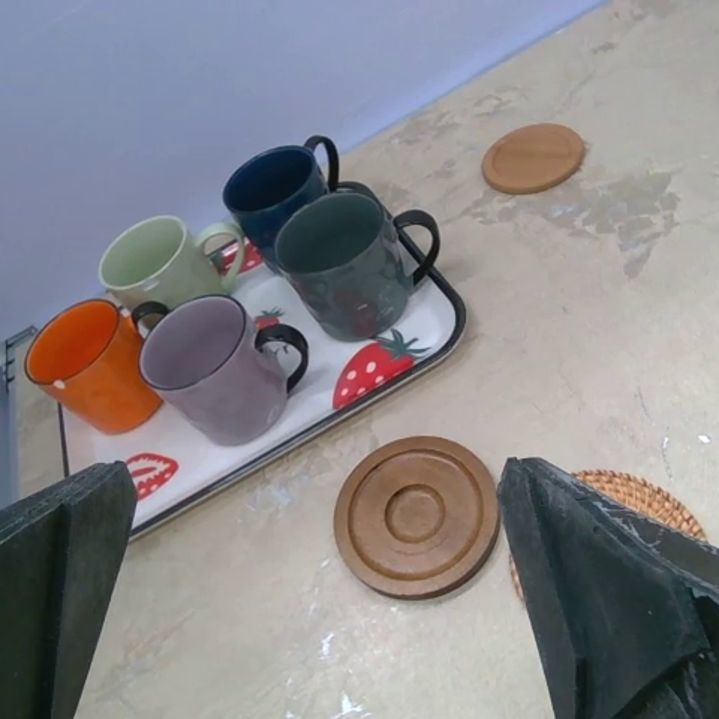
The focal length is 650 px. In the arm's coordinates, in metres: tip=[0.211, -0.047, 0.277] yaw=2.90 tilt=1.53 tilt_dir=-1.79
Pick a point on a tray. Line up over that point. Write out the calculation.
Tray: at (181, 468)
Going straight down, the gripper lands at: (509, 712)
Offset right in the image ≈ -0.231 m
Offset up in the image ≈ 0.190 m
Image right, in the arm's axes = (cos(yaw), sin(yaw)) = (cos(2.90), sin(2.90)) = (-0.971, 0.239)
Image up, in the arm's axes = (-sin(yaw), cos(yaw)) = (-0.239, -0.971)
Move = offset right × image right + offset up × image up = -0.231 × (-0.971, 0.239) + 0.190 × (-0.239, -0.971) = (0.179, -0.240) m
Target = tip + move = (0.211, -0.047) + (0.179, -0.240) = (0.390, -0.287) m
Distance to move = √(0.179² + (-0.240)²) = 0.299 m
Lined up already (within 0.02 m)? 0.299 ≥ 0.02, so no
